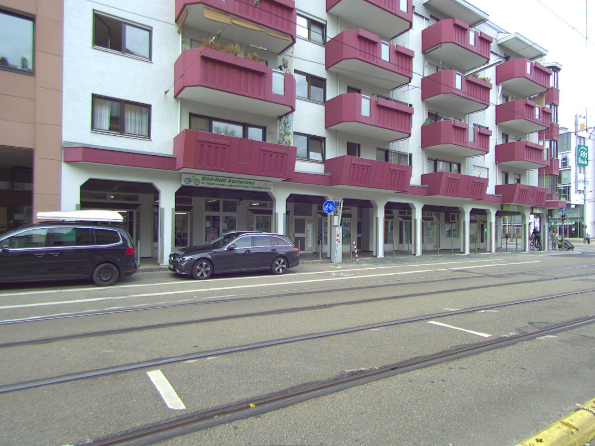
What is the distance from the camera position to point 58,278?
1039 cm

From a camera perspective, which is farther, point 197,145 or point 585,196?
point 585,196

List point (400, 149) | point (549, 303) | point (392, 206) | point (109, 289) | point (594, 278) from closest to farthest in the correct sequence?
point (549, 303) < point (109, 289) < point (594, 278) < point (400, 149) < point (392, 206)

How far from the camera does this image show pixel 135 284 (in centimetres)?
982

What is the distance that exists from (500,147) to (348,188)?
1433cm

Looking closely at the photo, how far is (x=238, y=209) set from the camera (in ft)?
64.4

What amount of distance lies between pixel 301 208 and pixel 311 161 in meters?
5.55

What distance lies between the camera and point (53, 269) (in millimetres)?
9447

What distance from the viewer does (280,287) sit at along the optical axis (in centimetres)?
929

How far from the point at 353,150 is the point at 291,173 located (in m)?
5.61

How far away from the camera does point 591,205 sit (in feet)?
249

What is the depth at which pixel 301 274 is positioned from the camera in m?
12.2

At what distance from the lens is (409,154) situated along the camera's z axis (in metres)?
21.7

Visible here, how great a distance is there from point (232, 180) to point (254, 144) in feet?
5.98

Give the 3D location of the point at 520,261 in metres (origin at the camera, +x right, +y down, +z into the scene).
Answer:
(10.40, 1.73, 17.43)

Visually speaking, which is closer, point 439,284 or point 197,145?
point 439,284

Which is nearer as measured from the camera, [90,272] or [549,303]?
[549,303]

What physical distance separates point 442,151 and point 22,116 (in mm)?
21591

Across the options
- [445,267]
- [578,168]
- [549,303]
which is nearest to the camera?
[549,303]

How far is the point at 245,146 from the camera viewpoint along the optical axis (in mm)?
13951

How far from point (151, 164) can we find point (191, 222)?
224 inches

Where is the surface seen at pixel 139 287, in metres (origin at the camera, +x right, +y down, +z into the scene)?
(-4.02, 1.57, 9.15)

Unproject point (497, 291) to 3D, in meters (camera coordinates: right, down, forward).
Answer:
(4.70, 1.56, 8.75)
